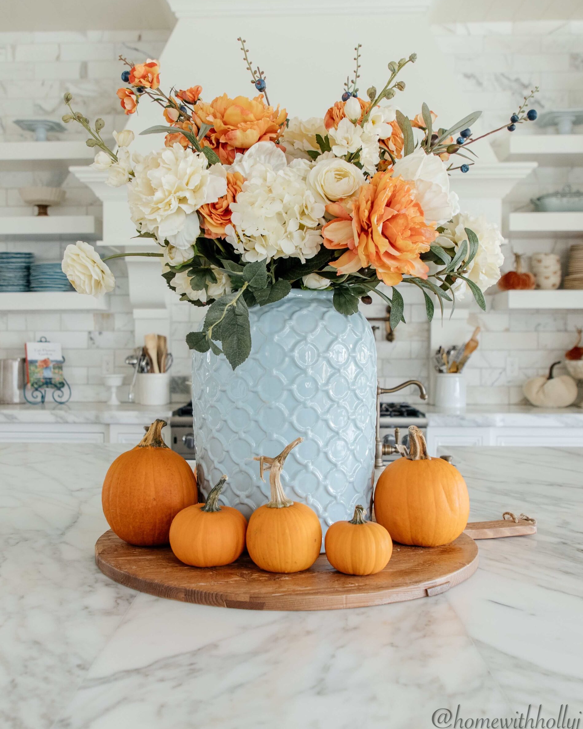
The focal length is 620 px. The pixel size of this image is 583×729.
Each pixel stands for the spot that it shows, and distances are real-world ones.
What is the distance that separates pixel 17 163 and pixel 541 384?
10.4 feet

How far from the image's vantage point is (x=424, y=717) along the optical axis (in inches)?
18.4

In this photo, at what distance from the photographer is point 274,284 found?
2.35ft

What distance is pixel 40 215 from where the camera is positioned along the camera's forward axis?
11.6ft

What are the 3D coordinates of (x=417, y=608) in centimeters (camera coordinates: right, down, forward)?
(13, 26, 66)

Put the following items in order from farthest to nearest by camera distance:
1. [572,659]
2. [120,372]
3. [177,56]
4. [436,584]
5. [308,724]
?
[120,372] > [177,56] > [436,584] > [572,659] > [308,724]

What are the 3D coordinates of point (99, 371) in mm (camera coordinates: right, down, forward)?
(-1128, 38, 3653)

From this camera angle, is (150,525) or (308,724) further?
(150,525)

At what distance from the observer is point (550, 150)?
329cm

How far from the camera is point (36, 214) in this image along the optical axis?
366cm

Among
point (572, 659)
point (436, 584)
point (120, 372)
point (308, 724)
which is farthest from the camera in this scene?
point (120, 372)

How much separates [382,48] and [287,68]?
19.4 inches

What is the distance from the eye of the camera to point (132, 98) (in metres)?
0.74

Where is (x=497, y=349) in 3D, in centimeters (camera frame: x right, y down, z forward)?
(119, -8, 360)

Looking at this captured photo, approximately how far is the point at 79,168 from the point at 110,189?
0.65ft

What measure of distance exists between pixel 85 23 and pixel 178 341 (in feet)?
6.25

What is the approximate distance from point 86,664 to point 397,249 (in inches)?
18.9

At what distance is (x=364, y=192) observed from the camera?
0.62 m

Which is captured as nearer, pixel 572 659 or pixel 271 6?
pixel 572 659

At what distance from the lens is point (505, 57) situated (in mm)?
3595

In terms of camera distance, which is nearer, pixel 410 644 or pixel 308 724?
pixel 308 724

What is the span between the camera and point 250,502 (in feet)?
2.59

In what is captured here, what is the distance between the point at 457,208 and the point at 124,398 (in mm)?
3183
